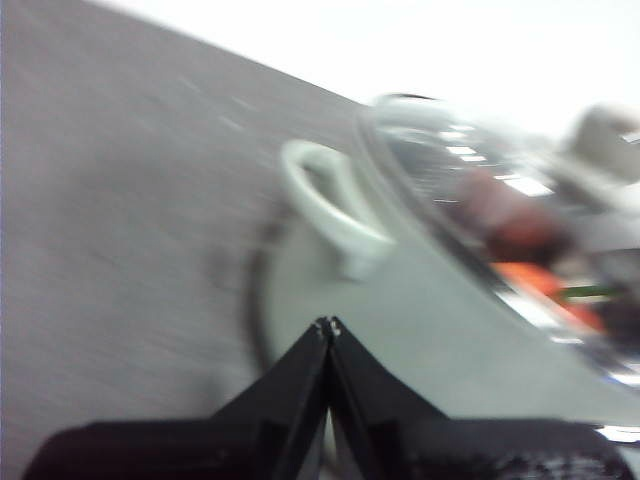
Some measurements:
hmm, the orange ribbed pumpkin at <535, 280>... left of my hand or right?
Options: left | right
right
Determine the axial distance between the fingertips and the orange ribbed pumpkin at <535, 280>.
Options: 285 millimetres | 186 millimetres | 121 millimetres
121 millimetres
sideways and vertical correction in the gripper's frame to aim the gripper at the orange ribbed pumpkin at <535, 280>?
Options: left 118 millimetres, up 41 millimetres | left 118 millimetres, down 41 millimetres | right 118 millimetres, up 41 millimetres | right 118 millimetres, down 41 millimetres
right 118 millimetres, down 41 millimetres
